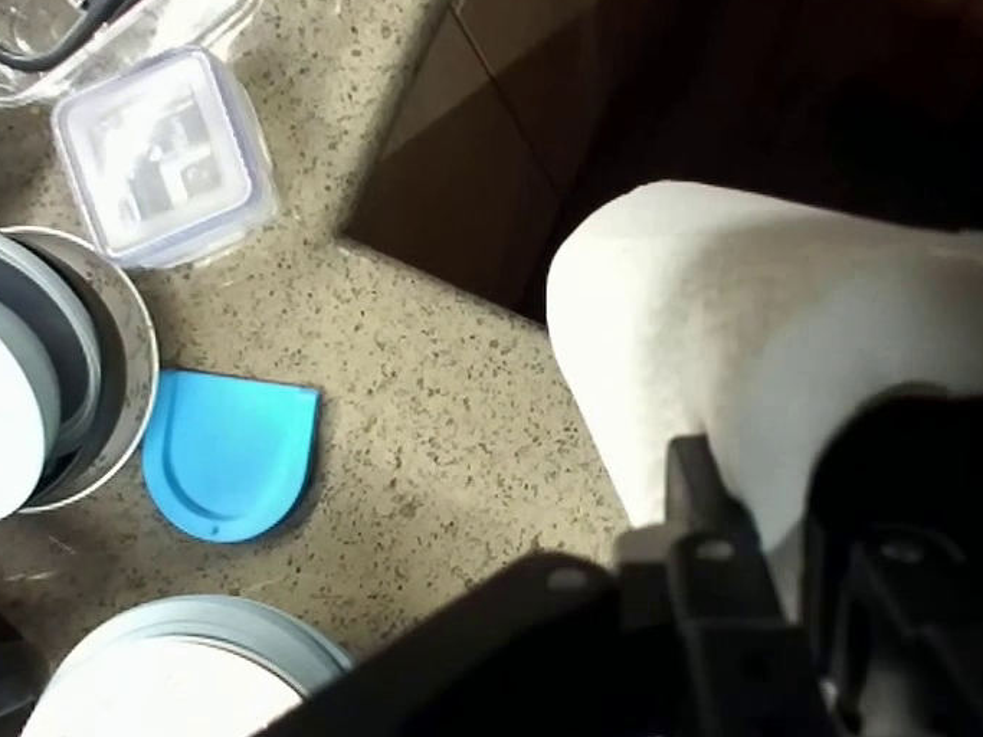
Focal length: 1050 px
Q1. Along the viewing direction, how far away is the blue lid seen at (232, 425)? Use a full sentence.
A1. The camera depth at the blue lid seen at (232, 425) is 0.663 metres.

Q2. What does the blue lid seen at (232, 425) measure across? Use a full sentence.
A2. The true width of the blue lid seen at (232, 425) is 0.108 metres.

